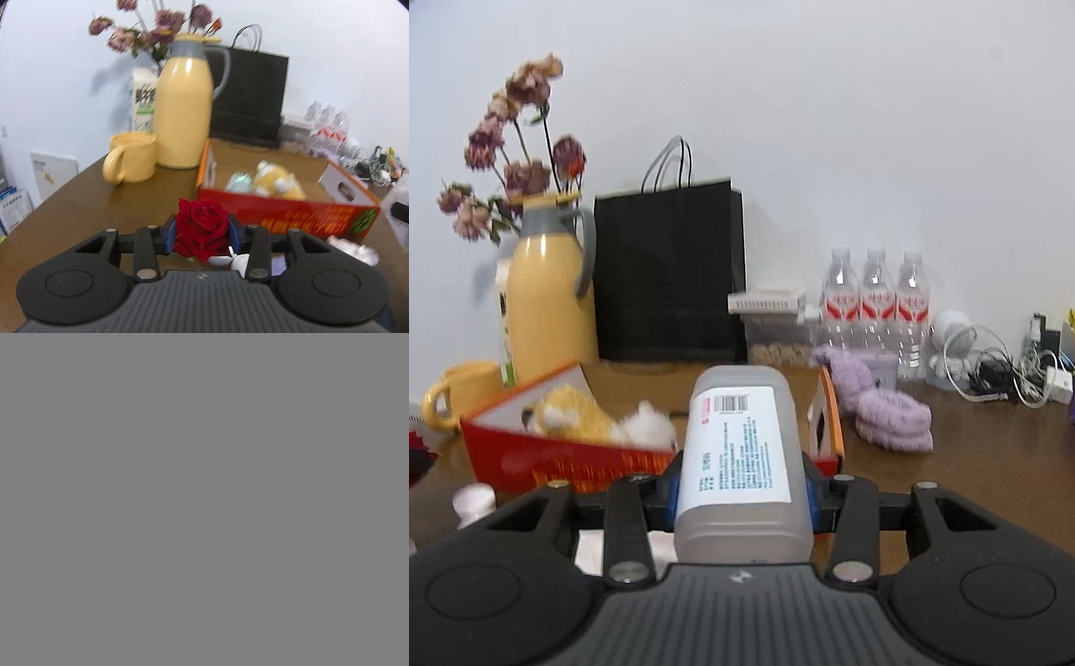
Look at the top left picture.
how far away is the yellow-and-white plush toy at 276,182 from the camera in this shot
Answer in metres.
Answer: 0.233 metres
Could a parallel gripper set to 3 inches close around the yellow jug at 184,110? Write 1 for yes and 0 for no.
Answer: 0
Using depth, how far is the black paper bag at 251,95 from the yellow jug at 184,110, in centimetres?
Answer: 22.6 centimetres
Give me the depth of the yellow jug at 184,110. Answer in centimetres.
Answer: 38.4 centimetres
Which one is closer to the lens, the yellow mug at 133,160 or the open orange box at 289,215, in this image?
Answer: the open orange box
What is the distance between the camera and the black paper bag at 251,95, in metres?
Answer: 0.499 metres
